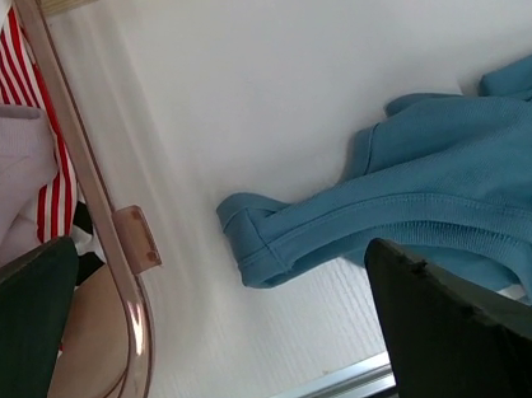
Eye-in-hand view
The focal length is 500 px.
In this image, the blue garment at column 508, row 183 sits on the gripper's right.
Looking down the gripper's axis, the fingertips are behind the blue garment by 13.6 cm.
